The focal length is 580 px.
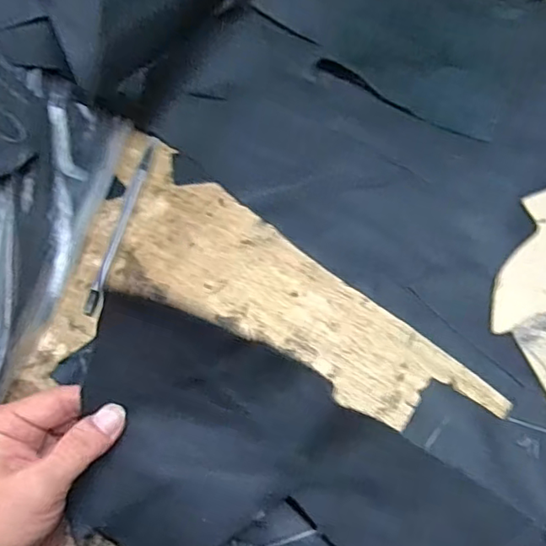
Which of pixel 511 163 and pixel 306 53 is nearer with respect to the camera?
pixel 511 163

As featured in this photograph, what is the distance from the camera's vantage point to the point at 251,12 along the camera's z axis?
47.3 centimetres

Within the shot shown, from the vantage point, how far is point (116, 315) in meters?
0.262

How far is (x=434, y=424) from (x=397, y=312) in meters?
0.082

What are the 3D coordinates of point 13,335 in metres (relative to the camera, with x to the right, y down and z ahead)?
(-0.155, 0.040, 0.355)

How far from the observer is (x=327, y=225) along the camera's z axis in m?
0.428

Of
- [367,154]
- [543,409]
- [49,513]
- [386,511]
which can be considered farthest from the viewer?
[367,154]

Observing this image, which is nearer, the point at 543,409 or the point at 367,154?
the point at 543,409

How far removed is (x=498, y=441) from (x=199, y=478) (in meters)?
0.187

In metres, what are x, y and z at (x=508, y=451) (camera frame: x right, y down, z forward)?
(0.148, 0.112, 0.340)

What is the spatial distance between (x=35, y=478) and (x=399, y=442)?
0.178 meters

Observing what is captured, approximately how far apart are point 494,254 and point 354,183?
11.4 centimetres

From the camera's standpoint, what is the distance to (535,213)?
16.01 inches

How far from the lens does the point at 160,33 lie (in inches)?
16.58

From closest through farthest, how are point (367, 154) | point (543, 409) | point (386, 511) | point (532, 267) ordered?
1. point (386, 511)
2. point (543, 409)
3. point (532, 267)
4. point (367, 154)

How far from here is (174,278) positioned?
16.01 inches

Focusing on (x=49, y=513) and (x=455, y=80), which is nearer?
(x=49, y=513)

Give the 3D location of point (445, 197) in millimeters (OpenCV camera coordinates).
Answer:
(126, -51, 426)

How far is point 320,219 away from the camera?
0.430 meters

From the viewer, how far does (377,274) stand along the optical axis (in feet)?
1.328

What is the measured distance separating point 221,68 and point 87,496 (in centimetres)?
32.2

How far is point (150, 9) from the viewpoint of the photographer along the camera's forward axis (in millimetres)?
411

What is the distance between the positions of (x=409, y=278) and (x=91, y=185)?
9.13 inches
